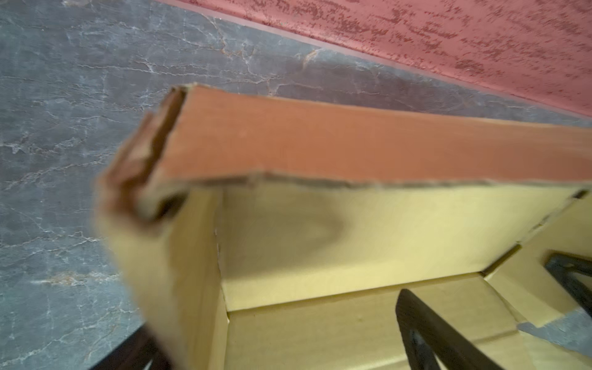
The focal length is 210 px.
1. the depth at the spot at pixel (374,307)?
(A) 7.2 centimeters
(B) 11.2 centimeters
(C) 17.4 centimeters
C
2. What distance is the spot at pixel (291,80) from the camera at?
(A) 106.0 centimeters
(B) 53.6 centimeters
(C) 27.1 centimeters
C
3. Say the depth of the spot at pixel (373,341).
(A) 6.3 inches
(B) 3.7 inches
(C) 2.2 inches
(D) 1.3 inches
A
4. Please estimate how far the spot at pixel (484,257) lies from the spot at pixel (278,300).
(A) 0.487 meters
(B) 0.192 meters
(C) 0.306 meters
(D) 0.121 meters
B
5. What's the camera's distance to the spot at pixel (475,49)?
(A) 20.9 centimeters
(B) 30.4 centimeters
B
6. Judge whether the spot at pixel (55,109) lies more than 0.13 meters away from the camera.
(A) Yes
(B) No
A
